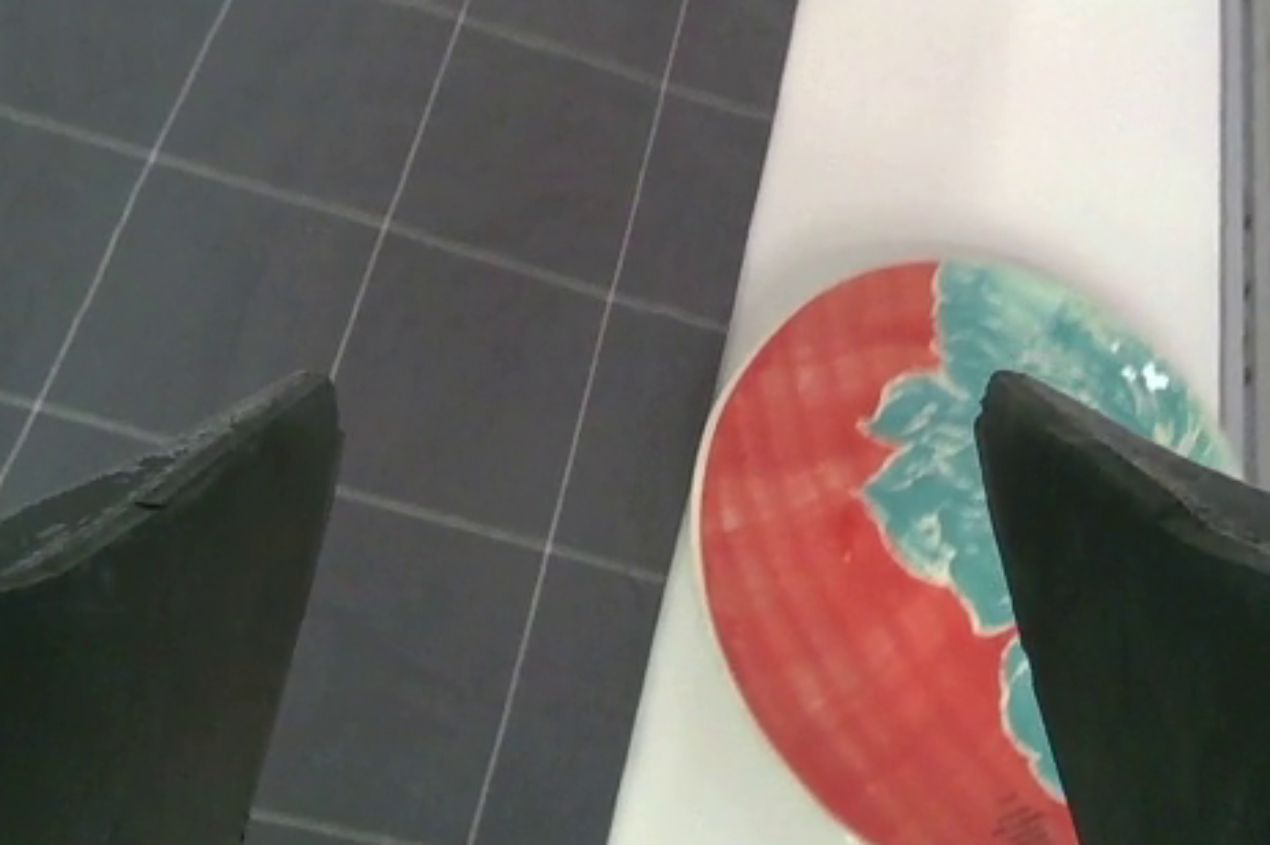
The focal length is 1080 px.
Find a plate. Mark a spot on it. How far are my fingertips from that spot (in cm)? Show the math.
Where the fingertips would meet: at (656, 390), depth ≈ 14.9 cm
Plate: at (840, 517), depth ≈ 37.7 cm
Ahead = object depth - fingertip depth = 37.7 - 14.9 = 22.8 cm
Right of the fingertips ≈ 6.2 cm
Down from the fingertips ≈ 7.1 cm
Straight-line distance = √(ahead² + right² + down²) = √(22.8² + 6.2² + 7.1²) = 24.7 cm
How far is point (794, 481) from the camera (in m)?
0.38
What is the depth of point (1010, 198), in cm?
45.7
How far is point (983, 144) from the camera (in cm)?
46.7
